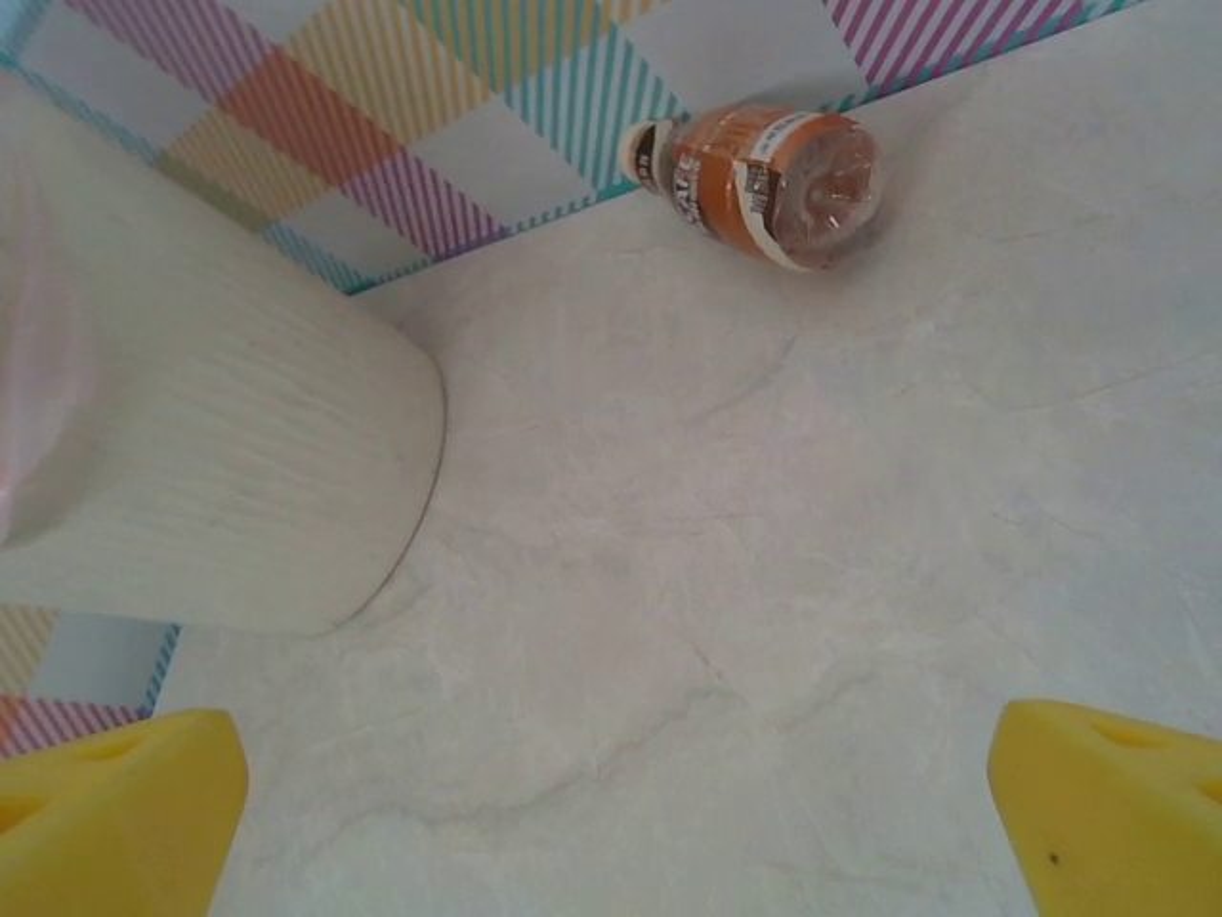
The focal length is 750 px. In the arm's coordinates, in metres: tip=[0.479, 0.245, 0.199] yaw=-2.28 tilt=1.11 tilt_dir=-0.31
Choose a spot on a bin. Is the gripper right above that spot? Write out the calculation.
Bin: pixel (209, 459)
Where the gripper would land: (994, 817)
Error right in the image: about -0.271 m
Error up in the image: about 0.158 m
Image right, in the arm's axes = (cos(yaw), sin(yaw)) = (cos(-2.28), sin(-2.28)) = (-0.651, -0.759)
Image up, in the arm's axes = (-sin(yaw), cos(yaw)) = (0.759, -0.651)
Move = error right * image right + error up * image up = -0.271 * (-0.651, -0.759) + 0.158 * (0.759, -0.651) = (0.296, 0.103) m
New position = tip + move = (0.479, 0.245) + (0.296, 0.103) = (0.775, 0.348) m
Distance to move = sqrt(0.296^2 + 0.103^2) = 0.313 m
Lined up (within 0.02 m)? 0.313 >= 0.02, so no
